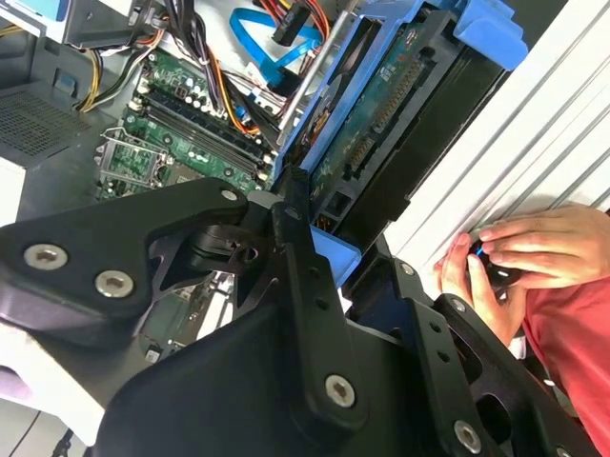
I want to know how far the point at [439, 305] is from the camera.
About 4.6 inches from the camera.
Judging from the image, how far is the point at [435, 104] from the point at [234, 129]?
12.5 inches
Let me know the depth of the point at [71, 178].
Depth: 14.9 inches.
Determine whether the point at [431, 58] is positioned at a distance of less than 8 inches from the camera.
yes
Tell which is farther away: the point at [381, 420] or the point at [352, 249].
The point at [352, 249] is farther.
Determine whether the point at [234, 129] is positioned farther from the camera than the point at [435, 104].
yes
